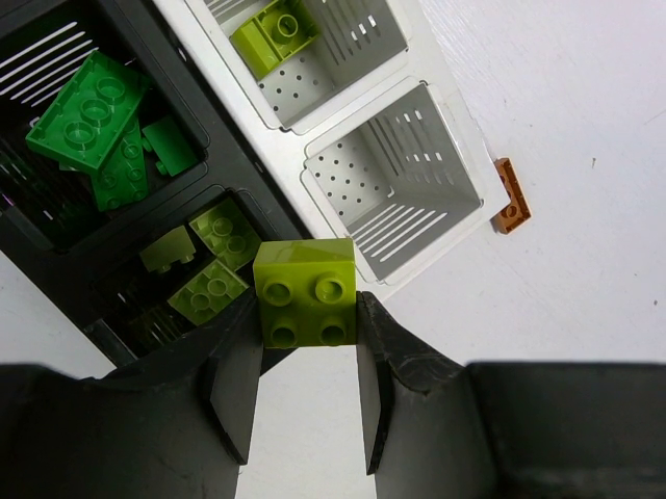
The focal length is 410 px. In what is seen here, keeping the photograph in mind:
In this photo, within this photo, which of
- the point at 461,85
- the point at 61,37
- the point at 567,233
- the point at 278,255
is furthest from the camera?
the point at 567,233

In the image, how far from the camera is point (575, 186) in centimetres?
41.0

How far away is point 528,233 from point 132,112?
1.189 ft

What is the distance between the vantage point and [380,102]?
197 millimetres

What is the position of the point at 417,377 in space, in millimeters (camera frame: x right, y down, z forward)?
(16, 22, 71)

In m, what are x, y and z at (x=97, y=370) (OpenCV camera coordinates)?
(-0.174, 0.089, 0.309)

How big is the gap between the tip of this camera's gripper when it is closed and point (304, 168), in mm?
72

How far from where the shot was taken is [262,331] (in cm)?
13.4

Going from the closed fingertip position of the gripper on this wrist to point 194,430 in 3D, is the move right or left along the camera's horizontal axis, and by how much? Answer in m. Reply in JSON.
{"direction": "left", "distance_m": 0.018}

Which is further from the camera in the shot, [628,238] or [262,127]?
[628,238]

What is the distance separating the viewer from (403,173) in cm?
29.2

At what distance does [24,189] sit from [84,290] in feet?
0.175

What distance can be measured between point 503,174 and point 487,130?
0.137ft

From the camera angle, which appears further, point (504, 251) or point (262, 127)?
point (504, 251)

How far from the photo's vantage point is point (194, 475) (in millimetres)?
76

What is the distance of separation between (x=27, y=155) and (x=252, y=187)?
0.398 feet

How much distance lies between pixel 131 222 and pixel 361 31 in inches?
6.22

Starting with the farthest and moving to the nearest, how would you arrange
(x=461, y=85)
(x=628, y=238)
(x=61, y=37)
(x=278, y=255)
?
(x=628, y=238), (x=461, y=85), (x=61, y=37), (x=278, y=255)

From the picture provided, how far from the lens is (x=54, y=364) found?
11.78 inches

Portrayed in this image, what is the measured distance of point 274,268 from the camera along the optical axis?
124 mm

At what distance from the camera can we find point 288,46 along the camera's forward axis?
269mm

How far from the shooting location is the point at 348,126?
19.5 centimetres

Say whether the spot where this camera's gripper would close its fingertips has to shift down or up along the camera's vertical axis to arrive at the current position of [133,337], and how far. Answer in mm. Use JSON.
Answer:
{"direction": "down", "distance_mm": 22}

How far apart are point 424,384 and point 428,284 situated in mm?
325

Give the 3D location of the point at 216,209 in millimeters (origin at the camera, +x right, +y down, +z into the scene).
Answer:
(-71, -29, 268)

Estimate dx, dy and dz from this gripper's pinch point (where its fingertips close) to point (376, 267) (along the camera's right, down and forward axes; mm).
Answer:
(34, -9, 83)
